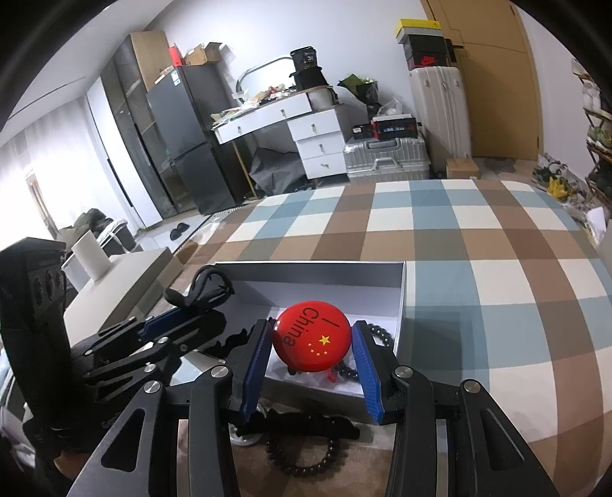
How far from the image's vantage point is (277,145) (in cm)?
194.3

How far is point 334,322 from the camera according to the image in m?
0.122

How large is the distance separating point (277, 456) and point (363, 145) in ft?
4.347

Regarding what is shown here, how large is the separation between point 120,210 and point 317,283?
3519mm

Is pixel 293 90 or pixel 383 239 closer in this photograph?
pixel 383 239

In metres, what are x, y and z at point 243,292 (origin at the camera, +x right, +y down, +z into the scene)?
(-0.075, 0.029, 0.245)

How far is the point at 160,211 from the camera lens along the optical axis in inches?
94.64

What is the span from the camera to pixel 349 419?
13.4 cm

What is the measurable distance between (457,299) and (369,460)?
6.05 inches

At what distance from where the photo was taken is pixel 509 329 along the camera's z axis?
0.465 ft

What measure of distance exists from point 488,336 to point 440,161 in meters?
1.409

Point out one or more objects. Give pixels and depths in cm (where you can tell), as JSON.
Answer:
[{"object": "bead bracelet", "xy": [302, 459]}, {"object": "red badge", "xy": [312, 340], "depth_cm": 11.6}, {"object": "box", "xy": [399, 305]}]

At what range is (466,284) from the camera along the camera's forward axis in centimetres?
19.4

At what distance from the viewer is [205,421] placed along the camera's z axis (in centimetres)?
5.2

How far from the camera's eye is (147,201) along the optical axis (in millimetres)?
2308

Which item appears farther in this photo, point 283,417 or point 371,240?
point 371,240

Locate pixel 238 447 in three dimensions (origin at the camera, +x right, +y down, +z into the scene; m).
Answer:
(-0.057, 0.141, 0.136)

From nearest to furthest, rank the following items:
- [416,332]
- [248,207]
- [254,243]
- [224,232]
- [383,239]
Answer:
[416,332] < [383,239] < [254,243] < [224,232] < [248,207]
